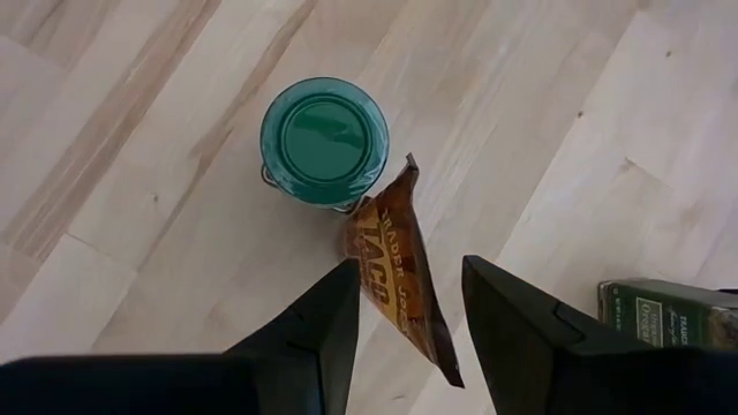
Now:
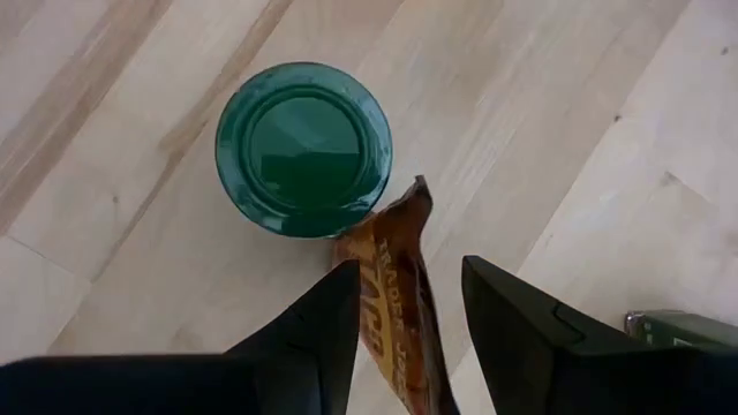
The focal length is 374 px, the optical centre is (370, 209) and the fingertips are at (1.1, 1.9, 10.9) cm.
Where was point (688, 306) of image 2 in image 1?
[652, 273]
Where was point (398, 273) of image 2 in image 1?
[397, 232]
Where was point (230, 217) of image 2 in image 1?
[253, 209]
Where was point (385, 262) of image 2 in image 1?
[387, 225]
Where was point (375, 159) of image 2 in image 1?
[376, 146]
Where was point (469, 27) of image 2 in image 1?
[449, 42]
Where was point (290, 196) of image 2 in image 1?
[315, 174]
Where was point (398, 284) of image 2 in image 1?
[397, 240]
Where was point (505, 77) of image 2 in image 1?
[482, 84]
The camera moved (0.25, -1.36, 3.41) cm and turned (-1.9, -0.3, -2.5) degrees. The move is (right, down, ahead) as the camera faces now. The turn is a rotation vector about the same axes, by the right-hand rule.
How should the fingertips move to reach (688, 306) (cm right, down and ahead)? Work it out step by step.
In image 1: (652, 273)
Lens distortion: small
Without the rotation = (652, 273) rotated by (1.9, 0.3, 2.5) degrees = (651, 273)
Parallax in x = 651 - 688 = -37 px
Pixels from centre = 651 - 370 = 281 px
Depth = (focal length * move right - pixels from centre * move ahead) / parallax = (374 * 0.25 - 281 * 3.41) / (-37) = (93.5 - 958.21) / (-37) = -864.71 / (-37) = 23.4 cm
Right of the camera: about 20.2 cm
Down from the camera: about 6.1 cm
Offset = (right, down, depth) - fingertips = (20.2, 6.1, 23.4) - (1.1, 1.9, 10.9) = (19.1, 4.2, 12.5) cm
Is that point where the fingertips would close? no
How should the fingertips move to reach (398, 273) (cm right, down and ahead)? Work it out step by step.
In image 1: (397, 232)
Lens distortion: small
Without the rotation = (397, 232) rotated by (1.9, 0.3, 2.5) degrees = (398, 221)
Parallax in y = 221 - 273 = -52 px
Pixels from centre = 221 - 209 = 12 px
Depth = (focal length * move down - pixels from centre * move ahead) / parallax = (374 * (-1.36) - 12 * 3.41) / (-52) = (-508.64 - 40.92) / (-52) = -549.56 / (-52) = 10.6 cm
Right of the camera = (x - centre x) * depth / focal length = (398 - 370) * 10.6 / 374 = 0.8 cm
Down from the camera = (y - centre y) * depth / focal length = (273 - 209) * 10.6 / 374 = 1.8 cm
Offset = (right, down, depth) - fingertips = (0.8, 1.8, 10.6) - (1.1, 1.9, 10.9) = (-0.3, -0.1, -0.3) cm
Is that point where the fingertips would close? yes
